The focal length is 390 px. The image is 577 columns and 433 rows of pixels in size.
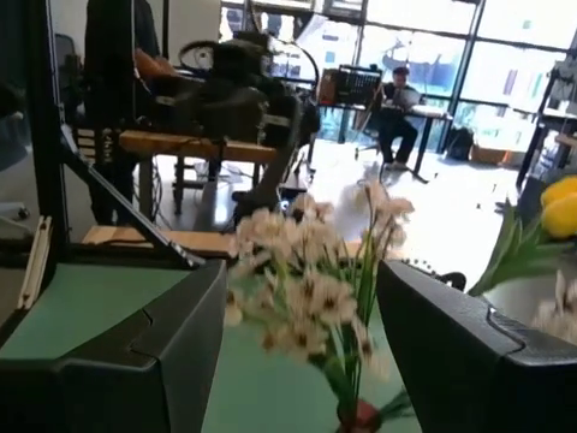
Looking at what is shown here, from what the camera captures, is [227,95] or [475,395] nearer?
[475,395]

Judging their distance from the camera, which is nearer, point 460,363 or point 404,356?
point 460,363

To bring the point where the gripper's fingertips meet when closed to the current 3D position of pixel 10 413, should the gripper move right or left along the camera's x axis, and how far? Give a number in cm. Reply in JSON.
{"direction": "left", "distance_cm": 3.1}

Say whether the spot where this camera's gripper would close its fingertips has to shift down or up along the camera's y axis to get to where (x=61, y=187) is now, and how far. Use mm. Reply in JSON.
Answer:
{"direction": "up", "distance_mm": 67}

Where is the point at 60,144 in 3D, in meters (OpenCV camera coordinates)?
(-0.369, -0.116, 0.616)

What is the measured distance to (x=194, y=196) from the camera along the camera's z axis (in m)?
3.003

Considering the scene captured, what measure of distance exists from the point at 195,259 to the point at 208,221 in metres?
1.923

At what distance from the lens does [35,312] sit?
22.77 inches

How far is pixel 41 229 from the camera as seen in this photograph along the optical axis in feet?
2.127

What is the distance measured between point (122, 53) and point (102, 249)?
1.289 meters

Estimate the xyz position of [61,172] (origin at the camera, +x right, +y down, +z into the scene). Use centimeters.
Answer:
(-38.0, -7.3, 63.8)

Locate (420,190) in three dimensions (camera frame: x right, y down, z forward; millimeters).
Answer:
(1432, -283, 4316)

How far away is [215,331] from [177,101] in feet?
1.314

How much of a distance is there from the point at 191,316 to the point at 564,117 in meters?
4.585

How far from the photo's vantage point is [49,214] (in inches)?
25.81

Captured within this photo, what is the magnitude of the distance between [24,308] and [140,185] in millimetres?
1305

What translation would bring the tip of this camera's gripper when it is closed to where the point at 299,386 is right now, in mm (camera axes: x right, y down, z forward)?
(8, 212, 419)

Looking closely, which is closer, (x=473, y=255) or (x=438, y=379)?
(x=438, y=379)

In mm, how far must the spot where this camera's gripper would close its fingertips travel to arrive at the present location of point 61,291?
655

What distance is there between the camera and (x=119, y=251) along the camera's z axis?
2.460ft

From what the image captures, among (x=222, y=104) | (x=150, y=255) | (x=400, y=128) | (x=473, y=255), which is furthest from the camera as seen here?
(x=400, y=128)

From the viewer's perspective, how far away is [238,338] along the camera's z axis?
0.598 metres

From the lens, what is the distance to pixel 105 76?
1.727m

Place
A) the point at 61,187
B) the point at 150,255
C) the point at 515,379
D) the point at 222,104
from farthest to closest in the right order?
the point at 150,255, the point at 61,187, the point at 222,104, the point at 515,379

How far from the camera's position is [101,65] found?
1703mm

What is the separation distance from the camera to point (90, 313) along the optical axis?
597mm
